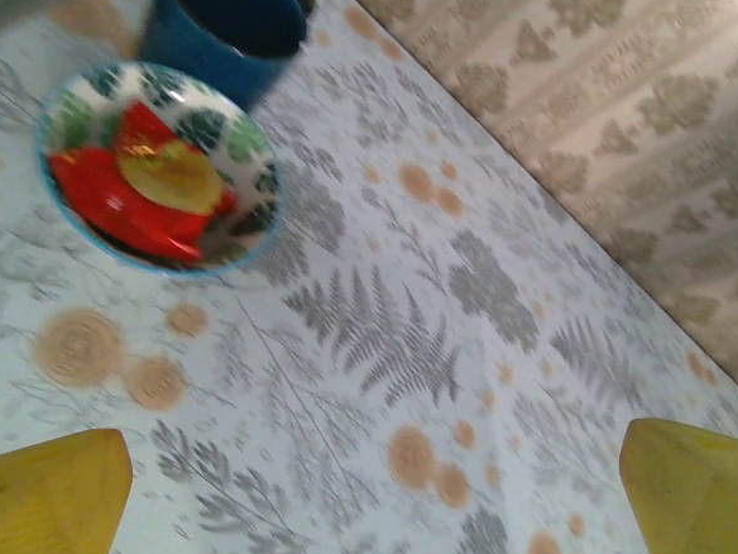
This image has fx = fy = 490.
The spot at pixel (584, 338) is at a depth of 52.6 centimeters.
In the real scene, the spot at pixel (584, 338) and the spot at pixel (147, 314) are separated by 43.8 centimeters, point to point.
As far as I can tell, the spot at pixel (645, 221) is 59.5 centimeters from the camera.
